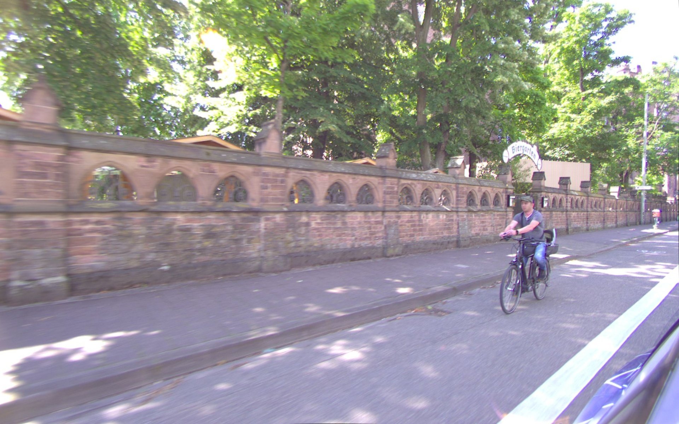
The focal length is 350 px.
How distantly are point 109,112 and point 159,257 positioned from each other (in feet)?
15.1

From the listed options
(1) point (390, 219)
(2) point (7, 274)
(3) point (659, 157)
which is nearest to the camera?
(2) point (7, 274)

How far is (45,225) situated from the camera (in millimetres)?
4606

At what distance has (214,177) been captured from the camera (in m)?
6.16

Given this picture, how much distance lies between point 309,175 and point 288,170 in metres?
0.57

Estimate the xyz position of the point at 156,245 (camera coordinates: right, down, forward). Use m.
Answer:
(-2.82, 0.57, 5.56)

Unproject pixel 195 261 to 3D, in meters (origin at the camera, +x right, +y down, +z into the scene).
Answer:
(-2.34, 0.87, 5.91)

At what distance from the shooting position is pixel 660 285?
6.79 meters

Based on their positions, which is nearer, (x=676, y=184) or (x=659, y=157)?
(x=659, y=157)

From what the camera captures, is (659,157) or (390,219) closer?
(390,219)

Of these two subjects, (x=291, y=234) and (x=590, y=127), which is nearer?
(x=291, y=234)

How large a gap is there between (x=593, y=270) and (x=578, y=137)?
23055 mm

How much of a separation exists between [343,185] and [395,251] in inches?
87.6

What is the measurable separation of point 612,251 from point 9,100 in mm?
21157

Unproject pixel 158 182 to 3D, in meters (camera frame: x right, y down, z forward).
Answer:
(-2.85, -0.40, 5.67)

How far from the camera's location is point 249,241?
6562mm

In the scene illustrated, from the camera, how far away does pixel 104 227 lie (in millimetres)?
5087

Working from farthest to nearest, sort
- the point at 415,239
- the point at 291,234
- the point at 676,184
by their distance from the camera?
the point at 676,184 > the point at 415,239 > the point at 291,234

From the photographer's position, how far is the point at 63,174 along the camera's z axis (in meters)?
4.74

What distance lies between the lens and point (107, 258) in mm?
5107

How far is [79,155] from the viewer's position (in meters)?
4.92

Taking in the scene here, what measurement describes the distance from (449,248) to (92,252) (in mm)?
9004

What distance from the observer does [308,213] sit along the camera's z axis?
7467mm
